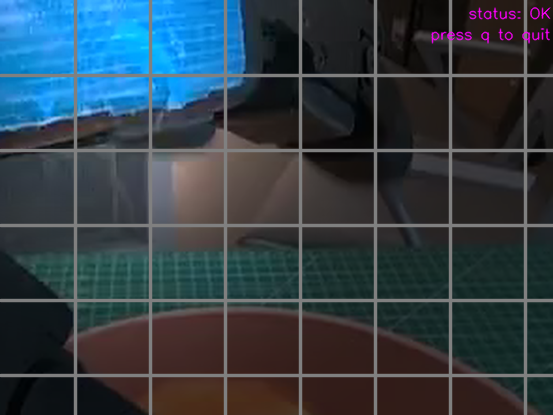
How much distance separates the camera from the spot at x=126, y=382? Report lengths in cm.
That's 24.5 centimetres.

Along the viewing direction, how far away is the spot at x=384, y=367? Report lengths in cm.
I'd estimate 25.2 centimetres.

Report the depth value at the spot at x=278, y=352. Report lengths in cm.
25.8 centimetres, roughly.

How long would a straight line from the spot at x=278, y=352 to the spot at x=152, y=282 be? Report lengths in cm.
It comes to 19.4 centimetres.

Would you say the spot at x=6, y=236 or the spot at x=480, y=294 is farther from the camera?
The spot at x=6, y=236 lies farther out.

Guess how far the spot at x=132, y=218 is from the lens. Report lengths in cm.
Somewhere near 167.8 centimetres.

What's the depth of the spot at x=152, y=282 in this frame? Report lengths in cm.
The depth is 43.6 centimetres.

